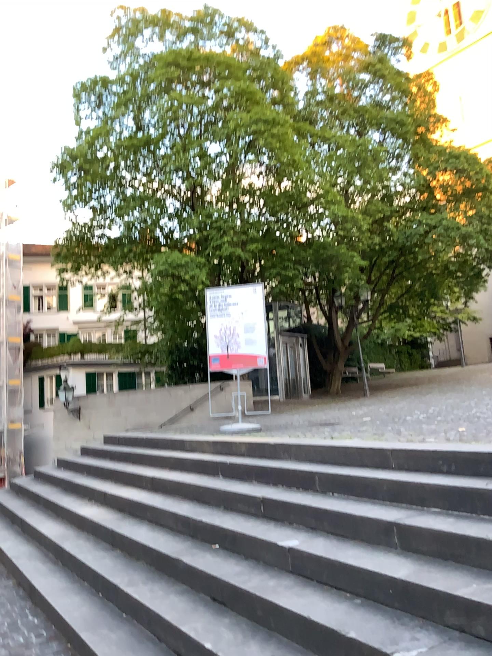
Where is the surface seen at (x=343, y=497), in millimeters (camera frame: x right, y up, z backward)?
(630, -1127, -3484)

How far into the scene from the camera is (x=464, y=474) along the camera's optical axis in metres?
3.25

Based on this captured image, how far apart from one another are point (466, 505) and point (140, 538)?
2.44 meters

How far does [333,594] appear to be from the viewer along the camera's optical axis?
2.65 metres

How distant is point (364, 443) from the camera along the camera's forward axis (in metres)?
4.15

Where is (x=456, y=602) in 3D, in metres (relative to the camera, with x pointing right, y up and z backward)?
(0.85, -1.14, -2.20)

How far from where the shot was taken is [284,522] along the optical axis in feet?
11.9

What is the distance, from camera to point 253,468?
4684 mm

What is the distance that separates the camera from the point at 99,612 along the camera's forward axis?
11.5 ft

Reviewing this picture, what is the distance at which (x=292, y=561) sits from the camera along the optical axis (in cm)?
306

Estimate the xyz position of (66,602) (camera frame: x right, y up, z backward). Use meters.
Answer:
(-1.22, -1.93, -3.73)

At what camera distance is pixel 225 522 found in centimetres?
379

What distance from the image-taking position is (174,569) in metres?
3.60

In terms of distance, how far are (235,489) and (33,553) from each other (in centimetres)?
198
